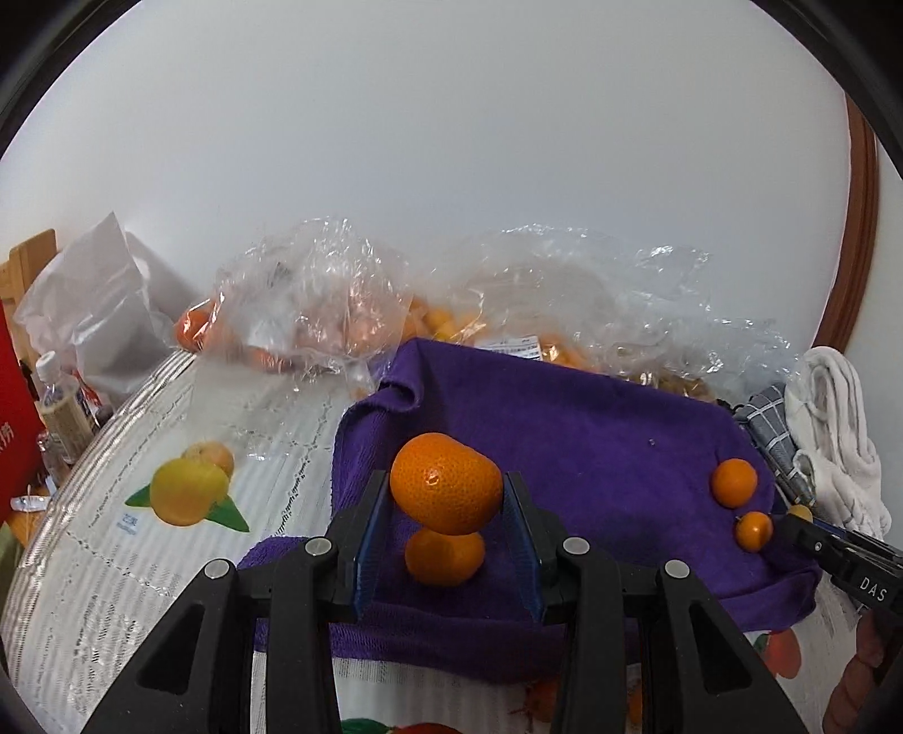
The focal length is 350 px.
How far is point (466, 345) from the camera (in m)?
0.282
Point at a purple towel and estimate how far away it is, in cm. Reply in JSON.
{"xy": [619, 457], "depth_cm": 24.1}
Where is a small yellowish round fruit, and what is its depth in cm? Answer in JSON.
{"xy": [211, 452], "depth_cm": 18.2}
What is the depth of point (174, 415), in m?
0.198
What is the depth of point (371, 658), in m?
0.111
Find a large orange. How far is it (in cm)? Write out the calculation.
Pixel: (446, 485)
Edges: (395, 458), (495, 512)
Size in the image = √((495 − 395)² + (512 − 458)²) = 114 px
True size ≈ 3.6 cm
Distance from the camera = focal length × true size / size in the image = 350 × 3.6 / 114 = 11.1 cm
